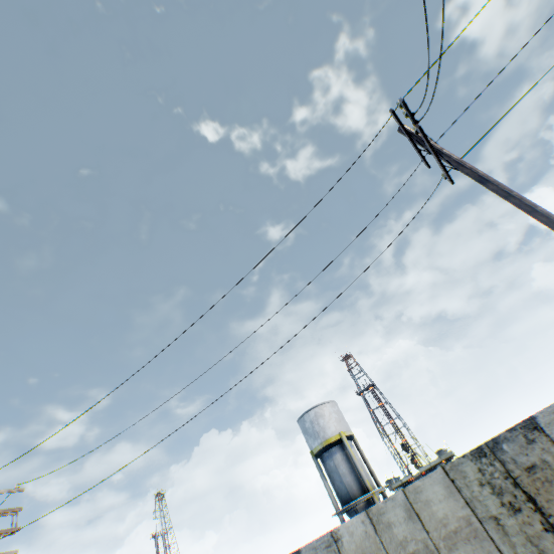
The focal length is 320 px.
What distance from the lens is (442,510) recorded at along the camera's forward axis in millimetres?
7847

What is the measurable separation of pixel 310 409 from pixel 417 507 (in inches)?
835

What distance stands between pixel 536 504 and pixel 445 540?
2223mm

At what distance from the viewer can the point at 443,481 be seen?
318 inches

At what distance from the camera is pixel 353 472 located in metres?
25.2

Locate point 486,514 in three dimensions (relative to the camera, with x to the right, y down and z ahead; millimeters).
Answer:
(4967, 5662, 7422)

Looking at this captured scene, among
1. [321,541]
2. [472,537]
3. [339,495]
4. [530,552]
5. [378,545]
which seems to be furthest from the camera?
[339,495]

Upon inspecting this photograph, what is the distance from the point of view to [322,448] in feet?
87.3

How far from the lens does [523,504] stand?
7.18 m

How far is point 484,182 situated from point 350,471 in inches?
1018

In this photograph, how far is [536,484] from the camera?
7221 millimetres

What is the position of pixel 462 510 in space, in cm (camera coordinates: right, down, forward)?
(454, 575, 767)

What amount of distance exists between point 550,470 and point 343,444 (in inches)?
861

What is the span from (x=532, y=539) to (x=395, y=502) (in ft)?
9.50

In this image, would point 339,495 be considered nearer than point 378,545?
No

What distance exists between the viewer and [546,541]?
6758 millimetres

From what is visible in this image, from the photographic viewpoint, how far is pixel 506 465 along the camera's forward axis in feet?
25.0

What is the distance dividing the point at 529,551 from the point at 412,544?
8.06 feet

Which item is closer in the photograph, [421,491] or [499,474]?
[499,474]

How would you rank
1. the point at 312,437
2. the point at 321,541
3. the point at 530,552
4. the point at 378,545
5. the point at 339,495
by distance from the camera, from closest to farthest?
the point at 530,552
the point at 378,545
the point at 321,541
the point at 339,495
the point at 312,437

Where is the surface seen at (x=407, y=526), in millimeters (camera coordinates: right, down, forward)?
(3379, 6469, 8059)

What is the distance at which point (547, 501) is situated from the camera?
7.02 meters
